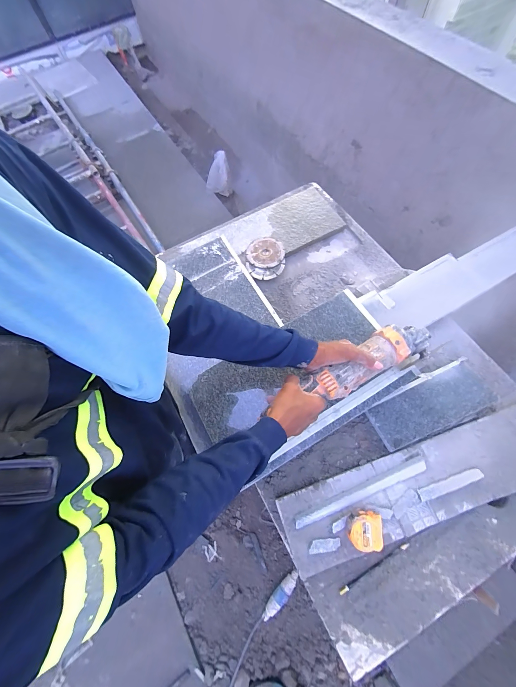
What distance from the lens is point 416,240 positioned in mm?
1158

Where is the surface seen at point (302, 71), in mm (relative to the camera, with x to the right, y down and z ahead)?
(208, -1278, 1243)

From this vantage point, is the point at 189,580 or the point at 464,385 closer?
the point at 464,385

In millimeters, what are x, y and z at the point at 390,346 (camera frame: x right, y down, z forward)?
(244, 6, 488)

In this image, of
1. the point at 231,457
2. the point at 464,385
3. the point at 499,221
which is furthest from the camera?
the point at 499,221

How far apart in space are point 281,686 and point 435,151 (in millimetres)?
1969

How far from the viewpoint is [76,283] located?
20.9 centimetres

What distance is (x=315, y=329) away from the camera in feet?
1.972

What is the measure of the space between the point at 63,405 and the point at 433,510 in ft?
1.981

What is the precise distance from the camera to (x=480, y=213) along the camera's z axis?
90.4cm

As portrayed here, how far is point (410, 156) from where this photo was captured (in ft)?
3.353

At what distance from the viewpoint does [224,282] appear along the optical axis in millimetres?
688

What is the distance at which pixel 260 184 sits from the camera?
2.101m

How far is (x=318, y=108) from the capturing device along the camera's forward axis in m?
1.261

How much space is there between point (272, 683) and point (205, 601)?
0.338 metres

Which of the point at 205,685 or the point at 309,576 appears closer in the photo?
the point at 309,576

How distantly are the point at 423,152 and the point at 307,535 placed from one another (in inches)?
50.22

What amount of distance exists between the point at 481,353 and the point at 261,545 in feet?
3.554

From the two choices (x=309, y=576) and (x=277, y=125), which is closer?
(x=309, y=576)

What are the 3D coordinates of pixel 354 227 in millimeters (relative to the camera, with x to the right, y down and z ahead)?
(277, -332, 759)

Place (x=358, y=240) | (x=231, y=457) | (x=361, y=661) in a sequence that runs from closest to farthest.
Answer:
1. (x=231, y=457)
2. (x=361, y=661)
3. (x=358, y=240)

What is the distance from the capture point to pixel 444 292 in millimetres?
622

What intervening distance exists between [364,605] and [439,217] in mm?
1220
